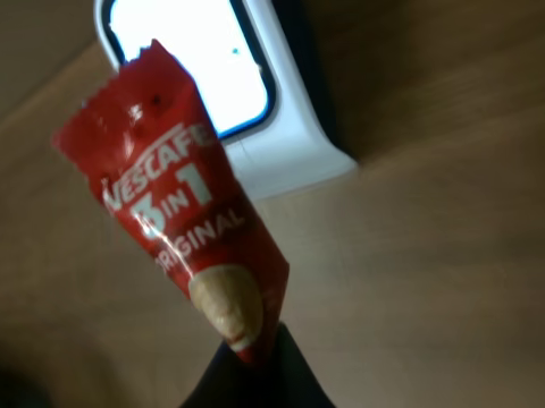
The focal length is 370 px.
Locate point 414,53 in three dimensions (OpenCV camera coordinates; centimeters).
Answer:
(7.2, -7.6, 18.7)

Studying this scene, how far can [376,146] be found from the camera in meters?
0.199

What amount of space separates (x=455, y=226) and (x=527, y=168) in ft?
0.129

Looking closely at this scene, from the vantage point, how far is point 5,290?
0.431m

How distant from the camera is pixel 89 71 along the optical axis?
31.9 centimetres

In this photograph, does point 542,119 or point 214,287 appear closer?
point 214,287

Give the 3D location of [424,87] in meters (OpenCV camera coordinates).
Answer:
(0.076, -0.058, 0.186)

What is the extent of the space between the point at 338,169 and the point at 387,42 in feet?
0.237

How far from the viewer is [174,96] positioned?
0.070 meters

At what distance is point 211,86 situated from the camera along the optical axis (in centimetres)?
16.1

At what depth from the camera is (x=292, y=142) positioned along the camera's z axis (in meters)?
0.157

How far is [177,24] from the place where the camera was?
15.8cm

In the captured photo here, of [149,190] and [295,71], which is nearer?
[149,190]

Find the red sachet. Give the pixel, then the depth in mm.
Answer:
(184, 215), 68 mm

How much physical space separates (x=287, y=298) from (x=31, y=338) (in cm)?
34.5

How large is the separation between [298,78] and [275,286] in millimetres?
100

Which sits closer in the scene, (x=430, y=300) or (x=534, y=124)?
(x=534, y=124)

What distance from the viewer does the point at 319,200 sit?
0.218 meters
